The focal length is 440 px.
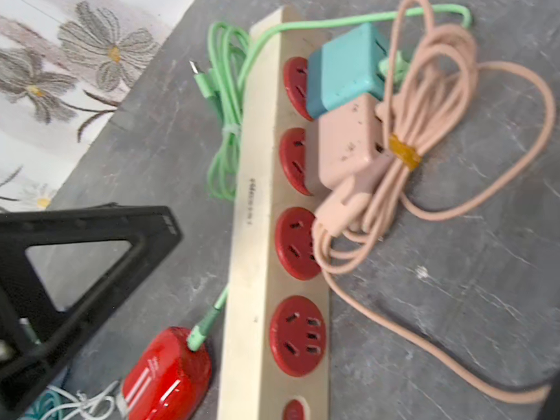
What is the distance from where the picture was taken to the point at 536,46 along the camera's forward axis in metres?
0.181

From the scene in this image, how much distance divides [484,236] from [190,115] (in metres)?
0.320

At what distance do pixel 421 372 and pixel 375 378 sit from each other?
0.086 ft

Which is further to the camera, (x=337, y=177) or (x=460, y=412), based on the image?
(x=337, y=177)

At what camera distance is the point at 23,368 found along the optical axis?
5.78 inches

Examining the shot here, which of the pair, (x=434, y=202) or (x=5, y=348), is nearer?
(x=5, y=348)

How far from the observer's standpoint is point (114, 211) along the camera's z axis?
0.540ft

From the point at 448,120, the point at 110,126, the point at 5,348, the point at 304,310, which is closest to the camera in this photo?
the point at 5,348

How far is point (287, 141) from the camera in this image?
0.228 meters

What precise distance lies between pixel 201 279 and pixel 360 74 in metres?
0.197

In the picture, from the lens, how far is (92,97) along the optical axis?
0.622 meters

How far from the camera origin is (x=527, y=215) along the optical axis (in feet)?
0.536

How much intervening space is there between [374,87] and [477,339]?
0.119 metres

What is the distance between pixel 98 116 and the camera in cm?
64.5

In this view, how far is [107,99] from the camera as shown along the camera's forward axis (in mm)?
625

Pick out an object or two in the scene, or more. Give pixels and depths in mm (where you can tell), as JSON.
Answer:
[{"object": "green cable", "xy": [206, 326]}, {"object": "red electric shaver", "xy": [166, 387], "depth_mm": 288}, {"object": "beige power strip", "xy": [267, 266], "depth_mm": 211}]

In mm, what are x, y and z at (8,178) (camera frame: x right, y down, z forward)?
(-373, -37, 710)

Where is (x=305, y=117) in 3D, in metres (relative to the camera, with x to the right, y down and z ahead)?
(0.016, -0.046, 0.240)
